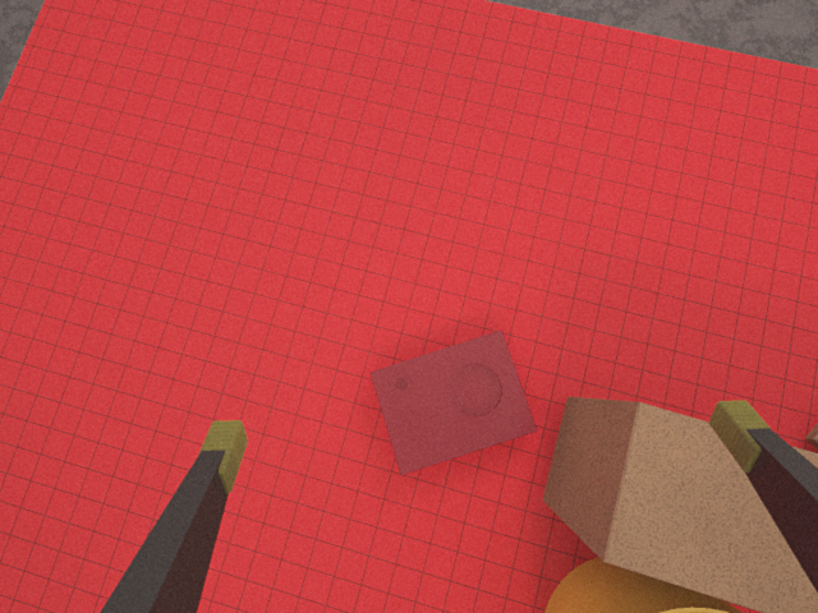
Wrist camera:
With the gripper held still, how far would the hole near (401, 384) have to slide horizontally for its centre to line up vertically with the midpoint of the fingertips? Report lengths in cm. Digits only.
3.1
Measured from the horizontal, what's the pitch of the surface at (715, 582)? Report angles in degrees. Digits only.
0
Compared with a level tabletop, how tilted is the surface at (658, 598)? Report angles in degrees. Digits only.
89
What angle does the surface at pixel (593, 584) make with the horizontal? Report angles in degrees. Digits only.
86
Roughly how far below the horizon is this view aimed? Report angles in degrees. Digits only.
80
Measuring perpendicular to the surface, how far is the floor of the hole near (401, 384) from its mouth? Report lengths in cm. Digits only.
0.3
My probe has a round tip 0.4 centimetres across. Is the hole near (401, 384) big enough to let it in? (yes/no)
Yes
